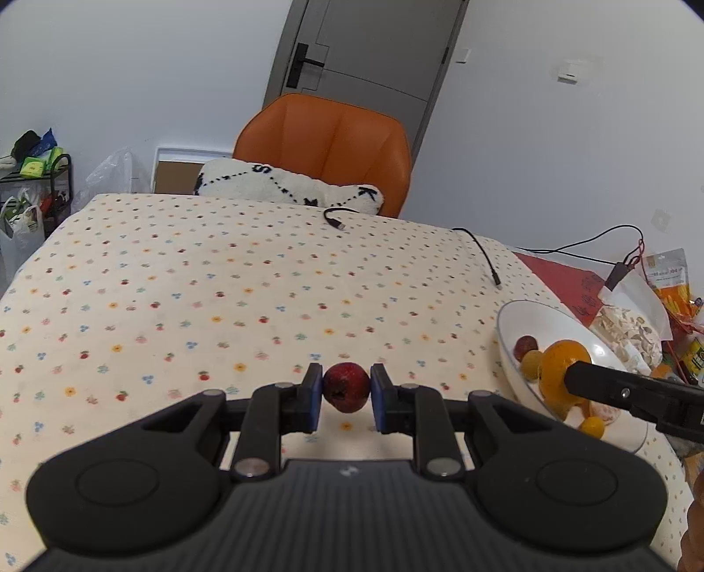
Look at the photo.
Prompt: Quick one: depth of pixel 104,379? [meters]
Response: 0.159 meters.

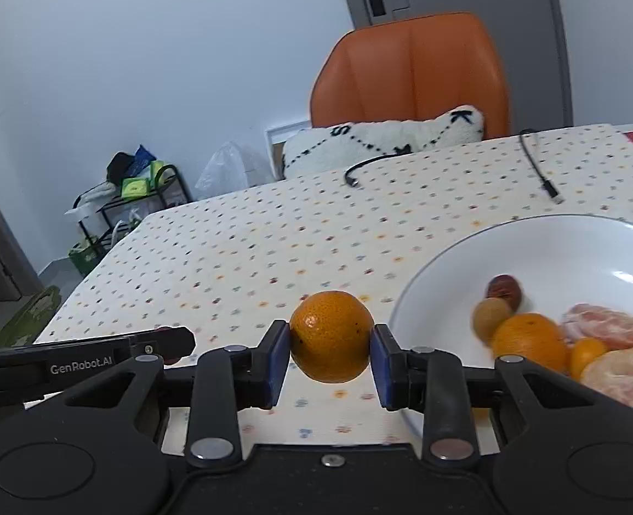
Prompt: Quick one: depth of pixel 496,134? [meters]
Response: 0.722 meters.

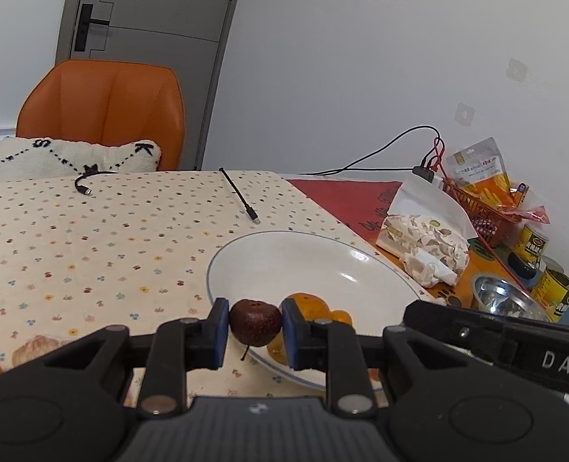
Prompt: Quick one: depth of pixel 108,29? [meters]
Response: 1.203 meters.

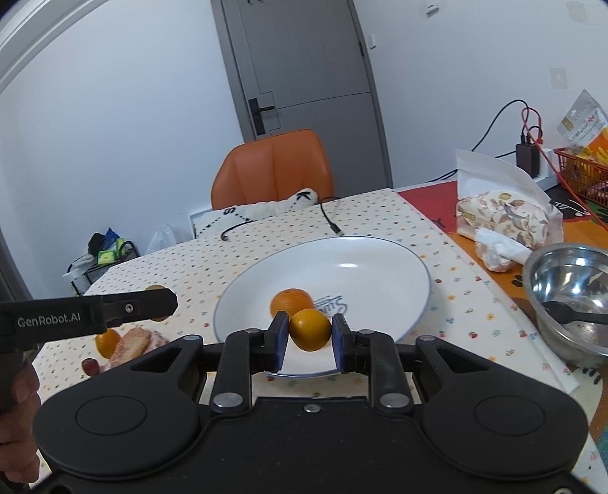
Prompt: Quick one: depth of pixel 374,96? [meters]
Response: 1.610 meters.

